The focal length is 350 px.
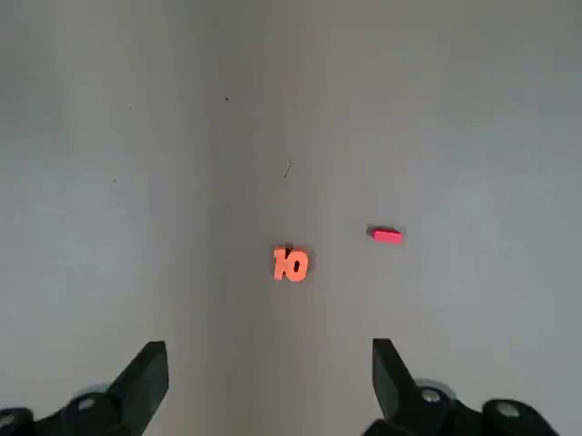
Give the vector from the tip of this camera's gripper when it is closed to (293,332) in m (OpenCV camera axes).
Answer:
(0.010, 0.086, 0.279)

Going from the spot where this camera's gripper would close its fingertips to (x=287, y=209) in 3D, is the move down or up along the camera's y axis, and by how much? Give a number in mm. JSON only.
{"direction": "up", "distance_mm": 66}

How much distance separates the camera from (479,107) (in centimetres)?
37.1

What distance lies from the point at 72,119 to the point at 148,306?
0.228 meters

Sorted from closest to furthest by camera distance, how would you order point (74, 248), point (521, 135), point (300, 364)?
point (521, 135)
point (74, 248)
point (300, 364)

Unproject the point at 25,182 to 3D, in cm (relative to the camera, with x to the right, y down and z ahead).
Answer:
(-29.8, -4.2, 39.0)

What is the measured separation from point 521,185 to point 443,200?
0.087m

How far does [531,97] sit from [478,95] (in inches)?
2.17

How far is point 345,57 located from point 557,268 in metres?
0.347

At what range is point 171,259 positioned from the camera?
41.1cm

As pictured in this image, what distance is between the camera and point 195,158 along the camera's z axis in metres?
0.385

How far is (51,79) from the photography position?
36.4 cm

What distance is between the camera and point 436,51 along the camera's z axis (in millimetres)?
357

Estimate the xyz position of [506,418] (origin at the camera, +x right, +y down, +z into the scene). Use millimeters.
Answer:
(53, 49, 86)

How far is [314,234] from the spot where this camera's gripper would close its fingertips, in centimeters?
25.6

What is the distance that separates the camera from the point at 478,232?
1.329 feet

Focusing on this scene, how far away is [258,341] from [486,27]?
16.79 inches

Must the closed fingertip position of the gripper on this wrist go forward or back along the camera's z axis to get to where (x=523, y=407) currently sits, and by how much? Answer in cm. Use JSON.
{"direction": "back", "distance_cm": 6.6}

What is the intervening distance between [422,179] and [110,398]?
363mm

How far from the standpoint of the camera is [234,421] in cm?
46.5

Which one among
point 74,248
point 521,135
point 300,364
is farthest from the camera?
point 300,364

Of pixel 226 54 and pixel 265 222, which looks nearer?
pixel 226 54

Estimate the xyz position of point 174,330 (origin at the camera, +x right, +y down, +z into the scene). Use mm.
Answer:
(-145, 137, 433)

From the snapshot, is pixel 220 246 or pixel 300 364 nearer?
pixel 220 246

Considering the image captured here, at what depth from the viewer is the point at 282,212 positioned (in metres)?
0.400

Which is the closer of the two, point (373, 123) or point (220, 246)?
point (373, 123)

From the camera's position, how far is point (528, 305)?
1.394 ft
